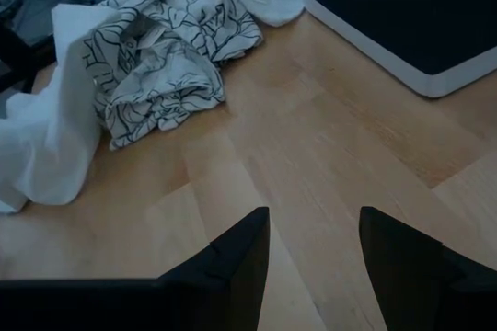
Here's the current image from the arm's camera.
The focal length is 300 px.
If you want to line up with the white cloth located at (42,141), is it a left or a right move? left
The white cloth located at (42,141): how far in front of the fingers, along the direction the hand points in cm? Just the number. 14.5
